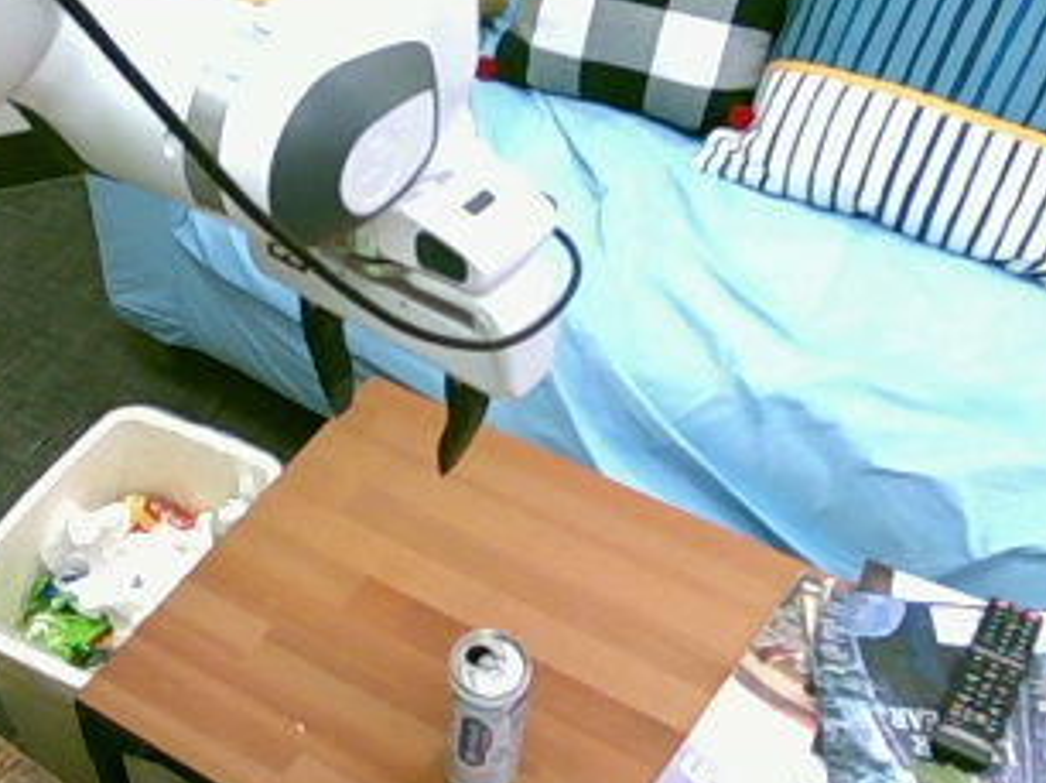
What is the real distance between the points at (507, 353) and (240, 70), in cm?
21.6
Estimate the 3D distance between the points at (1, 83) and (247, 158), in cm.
19.2
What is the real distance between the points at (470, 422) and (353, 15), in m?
0.288
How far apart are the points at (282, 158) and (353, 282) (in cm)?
20.7
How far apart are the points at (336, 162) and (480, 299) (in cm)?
14.7
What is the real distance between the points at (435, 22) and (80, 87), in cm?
16.2
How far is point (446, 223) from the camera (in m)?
0.674
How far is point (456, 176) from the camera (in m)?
0.684
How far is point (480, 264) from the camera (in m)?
0.667
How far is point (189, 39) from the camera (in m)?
0.588
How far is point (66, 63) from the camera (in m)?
0.406
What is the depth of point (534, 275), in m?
0.699
